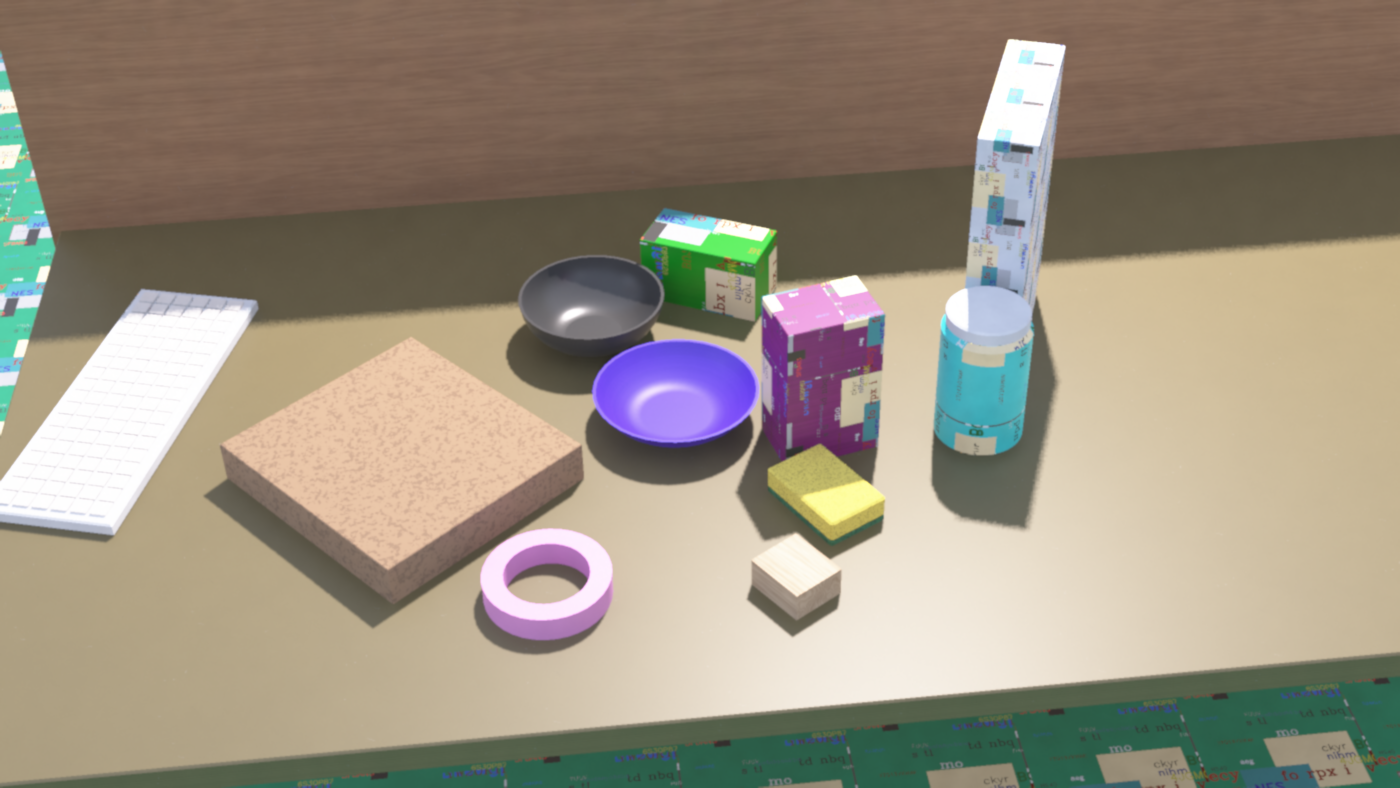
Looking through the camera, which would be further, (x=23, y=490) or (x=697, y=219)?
(x=697, y=219)

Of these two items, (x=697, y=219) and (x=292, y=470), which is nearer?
(x=292, y=470)

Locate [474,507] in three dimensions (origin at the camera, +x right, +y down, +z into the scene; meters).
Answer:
(-0.200, 0.101, 1.658)

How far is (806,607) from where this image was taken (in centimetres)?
160.0

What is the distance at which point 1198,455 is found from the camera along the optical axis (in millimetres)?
1762

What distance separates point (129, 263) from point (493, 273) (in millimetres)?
404

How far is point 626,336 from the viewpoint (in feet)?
6.076

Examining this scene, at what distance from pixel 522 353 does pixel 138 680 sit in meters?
0.532

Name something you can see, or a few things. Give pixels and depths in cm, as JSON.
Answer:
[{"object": "box", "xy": [711, 263], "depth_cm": 191.8}]

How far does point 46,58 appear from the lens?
6.471 ft

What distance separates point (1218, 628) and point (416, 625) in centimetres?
68.4

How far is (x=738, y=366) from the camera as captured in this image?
183.4cm

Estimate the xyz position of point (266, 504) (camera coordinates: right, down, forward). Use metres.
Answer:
(-0.400, 0.102, 1.721)

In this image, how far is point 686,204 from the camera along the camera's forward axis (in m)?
2.123

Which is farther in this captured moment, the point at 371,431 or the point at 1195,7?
the point at 1195,7

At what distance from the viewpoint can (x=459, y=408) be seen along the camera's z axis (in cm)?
177.0

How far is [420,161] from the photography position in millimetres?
2097

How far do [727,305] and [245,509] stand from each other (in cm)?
53.7
